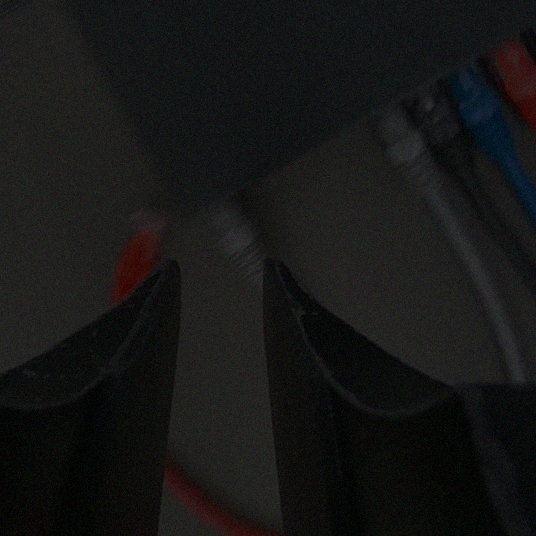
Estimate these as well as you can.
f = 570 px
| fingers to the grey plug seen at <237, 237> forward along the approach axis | 52mm |
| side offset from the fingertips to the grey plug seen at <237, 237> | right 5mm |
